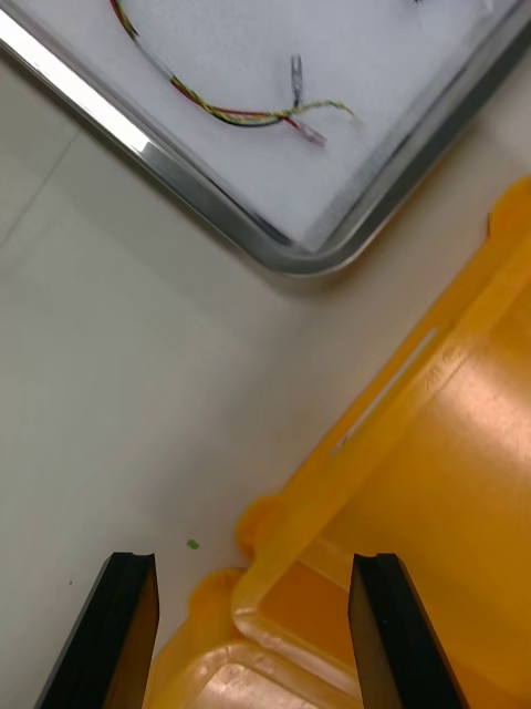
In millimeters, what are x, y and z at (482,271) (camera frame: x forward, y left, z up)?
(219, -115, 41)

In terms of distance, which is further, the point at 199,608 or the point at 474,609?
the point at 474,609

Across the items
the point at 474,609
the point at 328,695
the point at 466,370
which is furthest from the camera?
the point at 474,609

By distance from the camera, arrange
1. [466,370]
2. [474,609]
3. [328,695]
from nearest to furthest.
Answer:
[328,695], [466,370], [474,609]

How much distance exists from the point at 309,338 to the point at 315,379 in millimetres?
26

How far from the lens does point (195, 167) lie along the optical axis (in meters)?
0.24

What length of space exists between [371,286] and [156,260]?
12.6 cm

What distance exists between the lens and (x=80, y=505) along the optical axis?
0.867ft

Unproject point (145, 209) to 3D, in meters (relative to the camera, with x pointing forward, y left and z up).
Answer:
(0.238, 0.060, 0.079)

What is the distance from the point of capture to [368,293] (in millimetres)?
261

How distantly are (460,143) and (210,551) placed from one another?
0.29 meters

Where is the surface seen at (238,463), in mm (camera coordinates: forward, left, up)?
(274, 11, -68)

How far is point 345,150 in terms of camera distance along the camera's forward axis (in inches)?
9.52

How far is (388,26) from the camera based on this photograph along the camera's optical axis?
0.23 metres

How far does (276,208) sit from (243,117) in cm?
5.0

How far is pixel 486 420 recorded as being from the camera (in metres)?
0.28

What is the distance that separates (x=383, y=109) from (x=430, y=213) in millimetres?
64

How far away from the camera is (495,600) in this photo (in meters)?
0.31

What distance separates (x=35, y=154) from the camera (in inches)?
8.92

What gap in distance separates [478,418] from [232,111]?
236mm

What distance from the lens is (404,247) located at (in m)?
0.26

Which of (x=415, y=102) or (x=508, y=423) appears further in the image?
(x=508, y=423)
